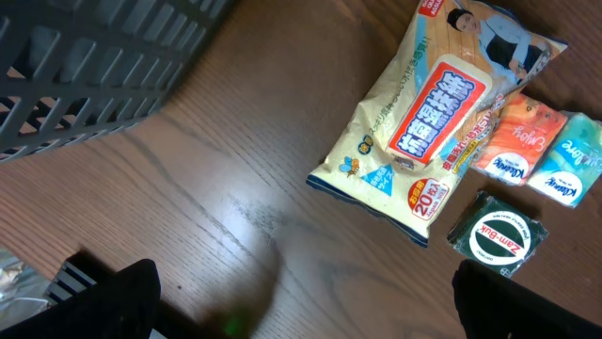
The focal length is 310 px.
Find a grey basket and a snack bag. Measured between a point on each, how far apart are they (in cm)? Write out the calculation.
Grey basket: pixel (97, 55), depth: about 16.6 cm
Snack bag: pixel (468, 56), depth: about 23.9 cm
Difference in the image plane: about 24.5 cm
Depth difference = 23.9 - 16.6 = 7.3 cm
Straight-line distance = sqrt(difference in the image plane^2 + depth difference^2) = sqrt(24.5^2 + 7.3^2) = 25.6 cm
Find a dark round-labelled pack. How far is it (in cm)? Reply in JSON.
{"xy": [496, 235], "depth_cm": 28.8}
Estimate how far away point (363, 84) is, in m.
0.300
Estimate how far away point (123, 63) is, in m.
0.192
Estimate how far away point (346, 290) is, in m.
0.339
